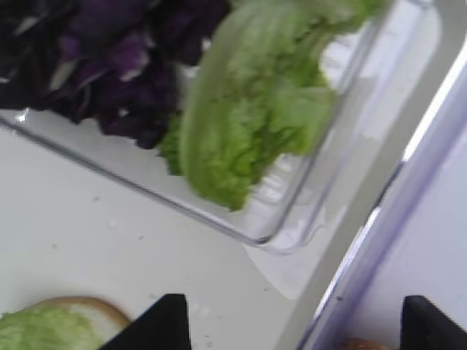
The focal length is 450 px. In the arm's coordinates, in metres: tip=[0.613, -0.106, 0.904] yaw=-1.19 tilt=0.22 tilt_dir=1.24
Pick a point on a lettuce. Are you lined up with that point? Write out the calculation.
Lettuce: at (46, 341)
Going straight down, the gripper lands at: (333, 213)
Error right in the image ≈ -0.157 m
Error up in the image ≈ -0.074 m
Image right, in the arm's axes = (cos(yaw), sin(yaw)) = (cos(-1.19), sin(-1.19)) = (0.372, -0.928)
Image up, in the arm's axes = (-sin(yaw), cos(yaw)) = (0.928, 0.372)
Move = error right × image right + error up × image up = -0.157 × (0.372, -0.928) + (-0.074) × (0.928, 0.372) = (-0.127, 0.118) m
New position = tip + move = (0.613, -0.106) + (-0.127, 0.118) = (0.486, 0.012) m
Length of the move = √((-0.127)² + 0.118²) = 0.173 m
Lined up (within 0.02 m)? 0.173 ≥ 0.02, so no
